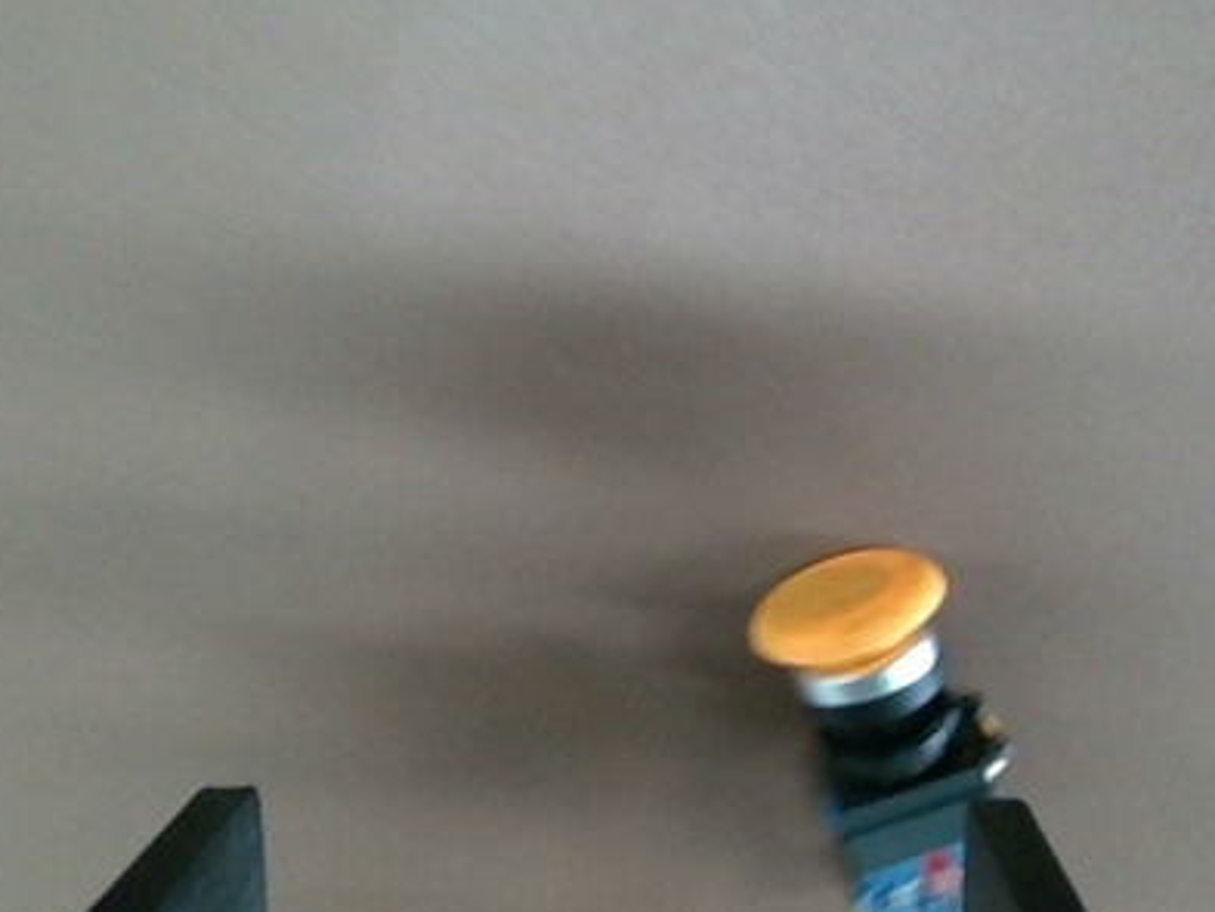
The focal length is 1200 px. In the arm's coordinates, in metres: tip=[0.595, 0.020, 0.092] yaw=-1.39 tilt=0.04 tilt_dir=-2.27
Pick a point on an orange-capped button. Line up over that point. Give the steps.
Orange-capped button: at (851, 610)
Where the gripper would land: (638, 608)
Error right in the image ~ 0.043 m
Error up in the image ~ 0.005 m
Image right, in the arm's axes = (cos(yaw), sin(yaw)) = (cos(-1.39), sin(-1.39)) = (0.180, -0.984)
Image up, in the arm's axes = (-sin(yaw), cos(yaw)) = (0.984, 0.180)
Move = error right * image right + error up * image up = 0.043 * (0.180, -0.984) + 0.005 * (0.984, 0.180) = (0.013, -0.041) m
Target = tip + move = (0.595, 0.020) + (0.013, -0.041) = (0.608, -0.021) m
Distance to move = sqrt(0.013**2 + (-0.041)**2) = 0.043 m
Lined up to begin with (within 0.02 m)? 0.043 >= 0.02, so no
